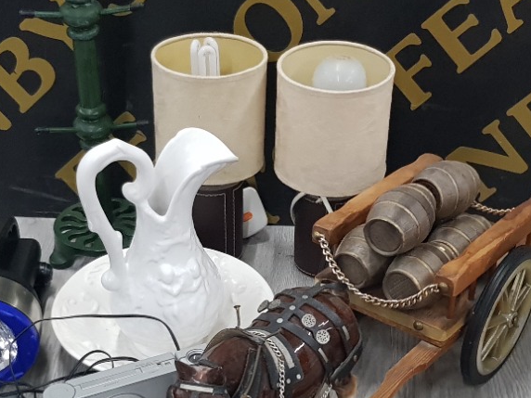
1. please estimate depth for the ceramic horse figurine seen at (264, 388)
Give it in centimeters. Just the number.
112.1
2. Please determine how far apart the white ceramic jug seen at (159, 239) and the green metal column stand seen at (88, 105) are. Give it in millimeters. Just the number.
257
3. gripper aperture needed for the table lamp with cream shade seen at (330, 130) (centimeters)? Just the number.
11.2
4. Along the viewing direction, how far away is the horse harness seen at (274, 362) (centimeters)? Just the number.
112.4
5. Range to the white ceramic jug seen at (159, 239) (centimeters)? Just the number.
121.3
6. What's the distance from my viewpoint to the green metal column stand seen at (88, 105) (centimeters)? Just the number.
140.2
